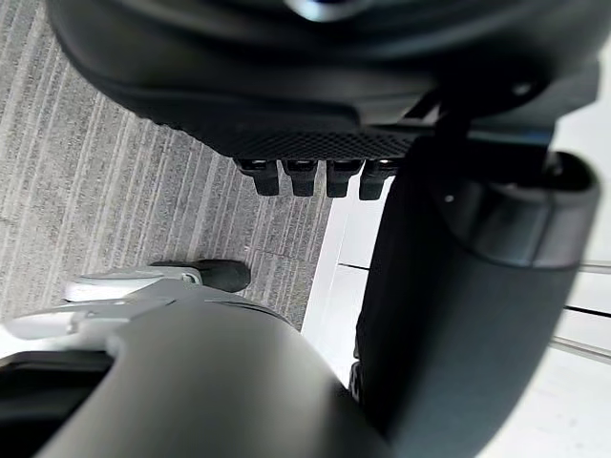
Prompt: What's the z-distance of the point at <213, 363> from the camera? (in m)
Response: It's roughly 0.066 meters from the lens.

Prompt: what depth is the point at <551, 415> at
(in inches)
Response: Roughly 8.8 inches from the viewpoint.

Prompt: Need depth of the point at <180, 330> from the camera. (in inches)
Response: It's roughly 3.2 inches from the lens.

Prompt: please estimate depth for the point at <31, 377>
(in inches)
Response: About 3.5 inches from the camera.

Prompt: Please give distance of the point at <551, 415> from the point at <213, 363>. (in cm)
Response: Estimated: 28.2 centimeters.

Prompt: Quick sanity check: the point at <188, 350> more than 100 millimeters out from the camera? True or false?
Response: false

